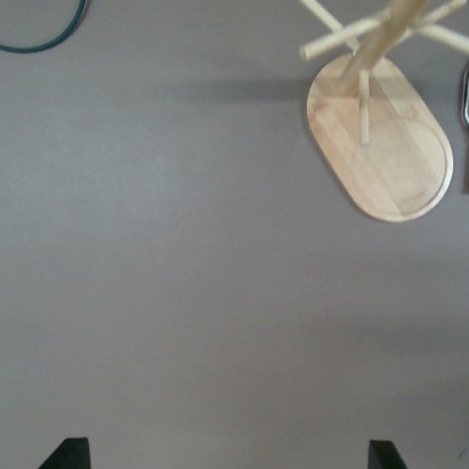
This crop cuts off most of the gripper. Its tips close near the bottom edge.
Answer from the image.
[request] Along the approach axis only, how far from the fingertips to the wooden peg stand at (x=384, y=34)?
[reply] roughly 23.0 cm
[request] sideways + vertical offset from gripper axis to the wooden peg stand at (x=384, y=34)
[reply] right by 11.0 cm / up by 24.5 cm
